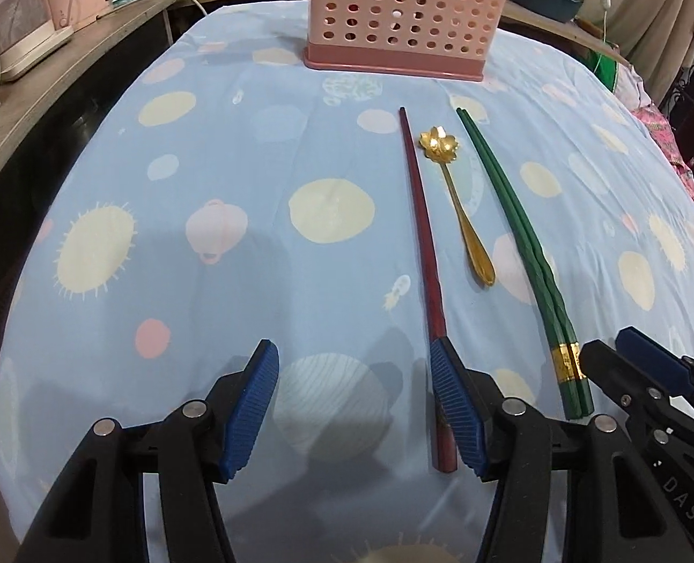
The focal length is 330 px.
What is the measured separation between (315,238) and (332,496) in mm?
121

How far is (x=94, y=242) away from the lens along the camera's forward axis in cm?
15.4

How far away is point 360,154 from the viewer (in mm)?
197

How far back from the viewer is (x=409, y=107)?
0.23 metres

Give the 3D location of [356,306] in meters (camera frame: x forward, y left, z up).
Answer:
(0.150, -0.005, -0.011)

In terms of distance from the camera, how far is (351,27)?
0.713 feet

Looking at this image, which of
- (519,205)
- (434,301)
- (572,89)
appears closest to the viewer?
(434,301)

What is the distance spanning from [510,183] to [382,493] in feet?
0.65

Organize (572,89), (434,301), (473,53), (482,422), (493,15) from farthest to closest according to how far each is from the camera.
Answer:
(572,89) → (473,53) → (493,15) → (434,301) → (482,422)

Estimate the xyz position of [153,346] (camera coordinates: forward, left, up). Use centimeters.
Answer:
(13.2, 9.0, -3.2)

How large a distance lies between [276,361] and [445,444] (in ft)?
0.25

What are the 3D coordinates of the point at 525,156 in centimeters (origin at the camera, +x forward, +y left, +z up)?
(21.4, -13.8, 9.4)

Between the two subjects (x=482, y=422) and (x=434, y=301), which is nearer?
(x=482, y=422)

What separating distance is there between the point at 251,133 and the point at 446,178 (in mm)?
134

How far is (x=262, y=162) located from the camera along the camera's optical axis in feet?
0.62

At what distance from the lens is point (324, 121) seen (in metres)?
0.21

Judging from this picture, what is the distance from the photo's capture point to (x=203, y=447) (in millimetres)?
68

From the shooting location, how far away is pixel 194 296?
0.478 ft

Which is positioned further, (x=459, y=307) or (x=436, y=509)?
(x=459, y=307)

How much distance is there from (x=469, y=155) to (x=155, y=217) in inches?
8.17

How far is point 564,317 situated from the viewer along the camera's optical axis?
14.8cm

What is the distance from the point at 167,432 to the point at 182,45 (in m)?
0.41

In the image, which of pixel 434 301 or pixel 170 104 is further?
pixel 170 104
